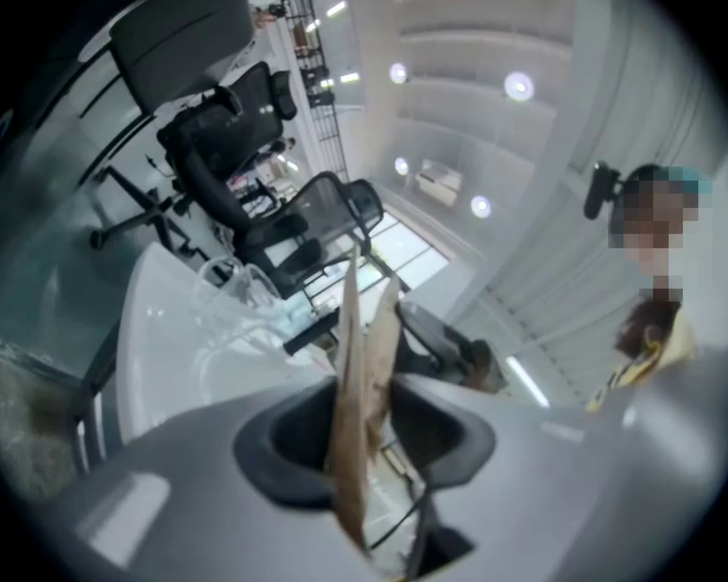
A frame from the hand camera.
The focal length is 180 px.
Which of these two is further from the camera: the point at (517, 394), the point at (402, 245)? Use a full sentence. Seen from the camera, of the point at (517, 394) and the point at (402, 245) the further one is the point at (402, 245).
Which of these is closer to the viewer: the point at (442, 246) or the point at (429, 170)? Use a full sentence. Between the point at (429, 170) and the point at (442, 246), the nearer to the camera turns out to be the point at (429, 170).
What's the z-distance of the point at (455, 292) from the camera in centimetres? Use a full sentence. From where the picture was taken, the point at (455, 292) is about 437 cm away.
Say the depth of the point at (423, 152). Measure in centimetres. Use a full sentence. The camera sees the point at (423, 152) at a depth of 451 cm.
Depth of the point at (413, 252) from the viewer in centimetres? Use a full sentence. Along the camera's viewing axis, the point at (413, 252) is 538 cm out.
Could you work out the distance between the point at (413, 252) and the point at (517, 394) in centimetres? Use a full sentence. In the real scene, the point at (413, 252) and the point at (517, 394) are separated by 464 cm, point to point.
